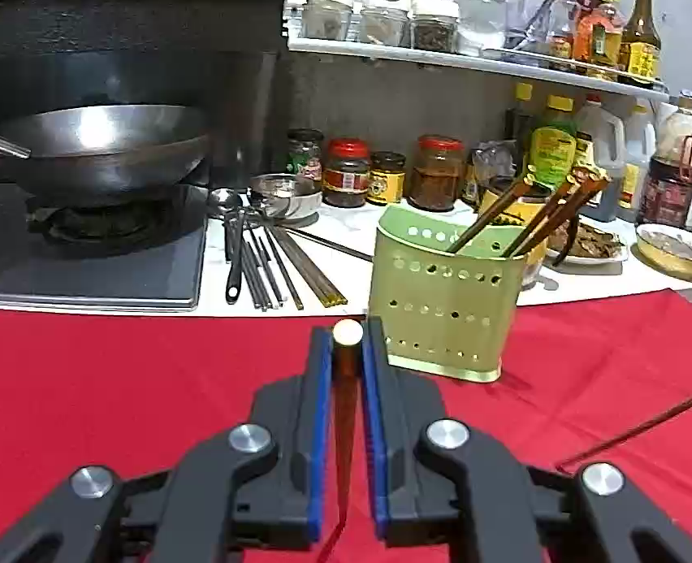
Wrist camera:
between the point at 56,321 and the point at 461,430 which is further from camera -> The point at 56,321.
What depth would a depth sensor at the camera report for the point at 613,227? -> 939 millimetres.
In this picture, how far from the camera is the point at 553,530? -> 68 millimetres.
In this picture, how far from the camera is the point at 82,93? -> 744 millimetres.
